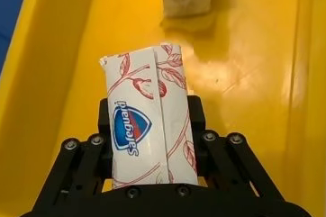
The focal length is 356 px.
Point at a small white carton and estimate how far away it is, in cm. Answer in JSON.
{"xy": [144, 102], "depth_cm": 15.4}
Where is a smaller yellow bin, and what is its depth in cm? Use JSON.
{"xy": [50, 32], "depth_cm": 24.4}
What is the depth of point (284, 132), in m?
0.223
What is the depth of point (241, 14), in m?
0.254
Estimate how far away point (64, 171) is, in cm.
14.4
